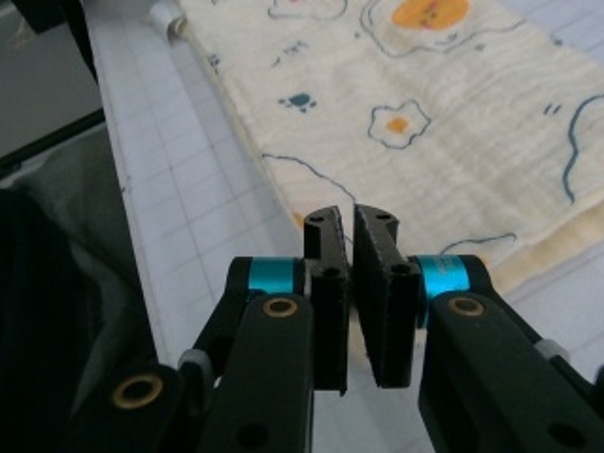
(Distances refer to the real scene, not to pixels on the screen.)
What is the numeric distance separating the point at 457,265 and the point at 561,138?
0.358 ft

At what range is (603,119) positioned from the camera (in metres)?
0.157

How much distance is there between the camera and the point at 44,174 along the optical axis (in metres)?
0.350

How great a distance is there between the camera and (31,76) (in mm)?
1705

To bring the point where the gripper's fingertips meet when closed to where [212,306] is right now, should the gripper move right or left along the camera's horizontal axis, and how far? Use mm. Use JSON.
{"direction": "left", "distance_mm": 43}

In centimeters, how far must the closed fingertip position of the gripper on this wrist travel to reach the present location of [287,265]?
2.8

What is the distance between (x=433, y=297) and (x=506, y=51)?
0.162 metres

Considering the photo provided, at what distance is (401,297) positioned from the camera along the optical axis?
0.255 feet

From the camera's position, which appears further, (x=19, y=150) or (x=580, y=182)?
(x=19, y=150)

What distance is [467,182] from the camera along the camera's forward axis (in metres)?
0.157

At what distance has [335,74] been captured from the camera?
21.2cm

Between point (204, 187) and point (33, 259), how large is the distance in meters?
0.162

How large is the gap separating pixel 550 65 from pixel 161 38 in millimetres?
237

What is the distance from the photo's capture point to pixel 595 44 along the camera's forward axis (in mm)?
178

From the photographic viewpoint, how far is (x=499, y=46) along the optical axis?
0.633 ft

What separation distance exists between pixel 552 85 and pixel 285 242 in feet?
0.427

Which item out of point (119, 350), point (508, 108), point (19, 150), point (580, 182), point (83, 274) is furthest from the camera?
point (19, 150)

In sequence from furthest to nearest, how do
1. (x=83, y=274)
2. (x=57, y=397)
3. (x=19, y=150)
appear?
(x=19, y=150)
(x=83, y=274)
(x=57, y=397)

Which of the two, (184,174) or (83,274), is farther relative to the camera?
(83,274)

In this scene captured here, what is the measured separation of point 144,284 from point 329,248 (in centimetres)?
11.1

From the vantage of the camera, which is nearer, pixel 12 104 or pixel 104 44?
pixel 104 44

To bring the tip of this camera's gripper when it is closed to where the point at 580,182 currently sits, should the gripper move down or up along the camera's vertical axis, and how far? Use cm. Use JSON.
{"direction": "up", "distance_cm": 2.2}

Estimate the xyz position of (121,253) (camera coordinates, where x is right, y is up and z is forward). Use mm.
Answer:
(-137, -21, 311)

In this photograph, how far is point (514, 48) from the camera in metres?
0.189

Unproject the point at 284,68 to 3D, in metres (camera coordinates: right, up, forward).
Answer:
(-0.010, 0.087, 0.225)

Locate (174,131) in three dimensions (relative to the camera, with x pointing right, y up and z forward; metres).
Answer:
(-0.069, 0.051, 0.221)

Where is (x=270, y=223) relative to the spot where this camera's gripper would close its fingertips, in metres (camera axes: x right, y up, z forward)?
(-0.022, 0.008, 0.058)
